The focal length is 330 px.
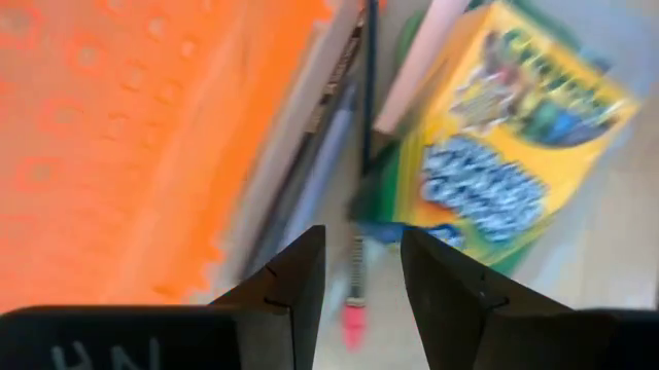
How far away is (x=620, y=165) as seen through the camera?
181 millimetres

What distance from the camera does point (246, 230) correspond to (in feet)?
0.586

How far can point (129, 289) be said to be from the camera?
181 mm

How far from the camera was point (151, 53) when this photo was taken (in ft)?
0.557

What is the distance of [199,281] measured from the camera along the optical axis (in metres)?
0.181

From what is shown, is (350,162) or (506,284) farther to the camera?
(350,162)

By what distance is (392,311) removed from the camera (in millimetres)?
184

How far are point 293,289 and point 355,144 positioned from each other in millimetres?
119

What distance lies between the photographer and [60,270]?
0.587 ft

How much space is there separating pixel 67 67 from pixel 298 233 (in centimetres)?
14.7

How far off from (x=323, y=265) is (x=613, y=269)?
7.24 inches

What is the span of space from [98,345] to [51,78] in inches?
7.65

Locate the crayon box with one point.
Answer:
(515, 134)

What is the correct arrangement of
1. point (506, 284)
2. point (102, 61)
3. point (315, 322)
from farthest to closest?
point (102, 61), point (315, 322), point (506, 284)

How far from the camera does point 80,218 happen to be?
177 millimetres

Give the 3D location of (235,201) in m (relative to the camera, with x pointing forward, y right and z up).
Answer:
(0.177, -0.052, -0.007)

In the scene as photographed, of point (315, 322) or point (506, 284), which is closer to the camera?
point (506, 284)

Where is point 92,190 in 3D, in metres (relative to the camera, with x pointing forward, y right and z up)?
(0.175, -0.128, -0.001)
